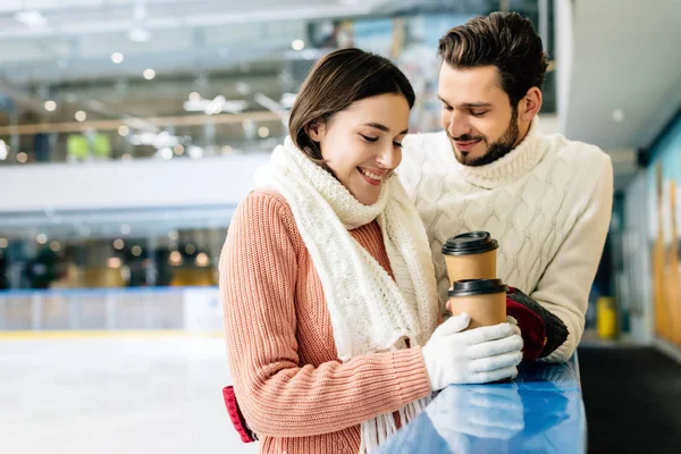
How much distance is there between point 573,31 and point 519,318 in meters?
5.60

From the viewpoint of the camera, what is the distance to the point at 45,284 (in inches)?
707

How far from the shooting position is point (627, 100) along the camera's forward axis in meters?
9.76

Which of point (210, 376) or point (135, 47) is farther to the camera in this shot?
point (135, 47)

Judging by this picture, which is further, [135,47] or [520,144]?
[135,47]

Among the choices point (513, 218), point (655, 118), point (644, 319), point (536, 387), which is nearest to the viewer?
point (536, 387)

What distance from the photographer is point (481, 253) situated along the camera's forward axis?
137cm

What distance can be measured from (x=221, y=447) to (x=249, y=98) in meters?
13.3

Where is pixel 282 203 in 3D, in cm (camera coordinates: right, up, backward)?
(-12, 5, -153)

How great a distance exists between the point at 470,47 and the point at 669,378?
870 cm

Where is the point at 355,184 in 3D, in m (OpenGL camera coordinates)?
(0.03, 0.09, -1.59)

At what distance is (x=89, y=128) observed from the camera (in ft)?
60.2

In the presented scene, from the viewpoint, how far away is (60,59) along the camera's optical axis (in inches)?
735

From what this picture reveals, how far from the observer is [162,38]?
60.3 feet

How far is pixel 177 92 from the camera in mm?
18391

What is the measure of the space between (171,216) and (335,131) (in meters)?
15.9

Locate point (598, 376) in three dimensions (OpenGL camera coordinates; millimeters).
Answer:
(3350, -1937, -9734)

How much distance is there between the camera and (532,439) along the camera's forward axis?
2.94ft

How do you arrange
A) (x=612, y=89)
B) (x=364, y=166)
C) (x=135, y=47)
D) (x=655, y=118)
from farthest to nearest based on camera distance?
(x=135, y=47)
(x=655, y=118)
(x=612, y=89)
(x=364, y=166)

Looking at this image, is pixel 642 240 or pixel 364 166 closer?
pixel 364 166

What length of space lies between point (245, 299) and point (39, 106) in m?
19.6

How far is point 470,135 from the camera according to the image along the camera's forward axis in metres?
1.99

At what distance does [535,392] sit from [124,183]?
16.5 m
